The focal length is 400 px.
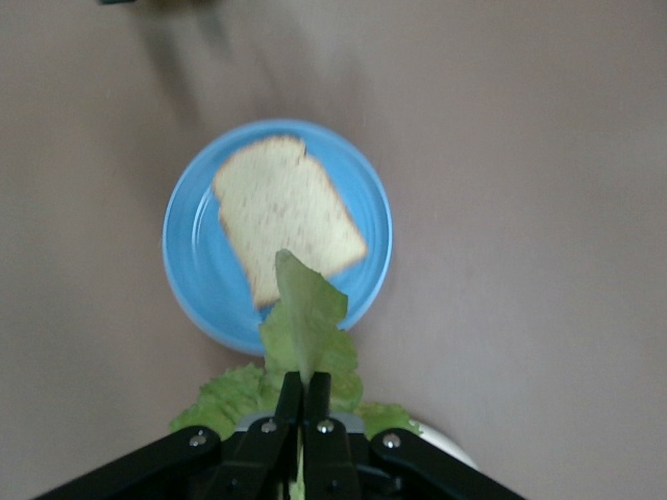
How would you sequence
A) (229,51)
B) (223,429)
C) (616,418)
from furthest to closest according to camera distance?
1. (229,51)
2. (616,418)
3. (223,429)

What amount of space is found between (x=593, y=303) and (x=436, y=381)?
150 mm

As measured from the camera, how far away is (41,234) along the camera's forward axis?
15.17 inches

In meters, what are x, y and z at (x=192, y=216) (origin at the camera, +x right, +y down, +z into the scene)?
(-0.126, -0.031, 0.354)

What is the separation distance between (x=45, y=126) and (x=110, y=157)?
0.08 metres

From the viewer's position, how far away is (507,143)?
35.8 cm

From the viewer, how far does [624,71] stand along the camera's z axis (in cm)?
35.6

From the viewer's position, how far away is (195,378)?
0.36 metres

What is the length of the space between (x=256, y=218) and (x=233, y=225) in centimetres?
2.1

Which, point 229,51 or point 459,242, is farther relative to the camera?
point 229,51

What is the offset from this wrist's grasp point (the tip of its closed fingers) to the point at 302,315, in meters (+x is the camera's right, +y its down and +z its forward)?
(-0.003, -0.034, 0.001)

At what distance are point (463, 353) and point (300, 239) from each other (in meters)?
0.17

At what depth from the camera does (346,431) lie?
11.5cm

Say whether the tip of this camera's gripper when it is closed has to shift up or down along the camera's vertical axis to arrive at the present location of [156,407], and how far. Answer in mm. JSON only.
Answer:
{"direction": "down", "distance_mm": 82}

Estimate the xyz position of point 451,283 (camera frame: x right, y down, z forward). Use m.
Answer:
(0.101, 0.028, 0.352)

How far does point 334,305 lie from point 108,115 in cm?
34.7

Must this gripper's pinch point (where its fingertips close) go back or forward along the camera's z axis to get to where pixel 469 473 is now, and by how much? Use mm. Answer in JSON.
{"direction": "back", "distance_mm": 67}

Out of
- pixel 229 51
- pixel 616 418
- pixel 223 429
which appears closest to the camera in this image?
pixel 223 429

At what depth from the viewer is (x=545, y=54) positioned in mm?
362

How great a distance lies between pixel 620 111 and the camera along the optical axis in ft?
1.16

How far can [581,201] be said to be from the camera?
349 millimetres

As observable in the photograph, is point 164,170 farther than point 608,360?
Yes

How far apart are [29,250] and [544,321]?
480 mm

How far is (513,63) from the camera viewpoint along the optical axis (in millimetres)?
364

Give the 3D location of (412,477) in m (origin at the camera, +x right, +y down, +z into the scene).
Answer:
(0.018, 0.055, 0.097)

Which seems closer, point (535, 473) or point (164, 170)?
point (535, 473)

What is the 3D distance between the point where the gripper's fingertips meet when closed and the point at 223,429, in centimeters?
3.8
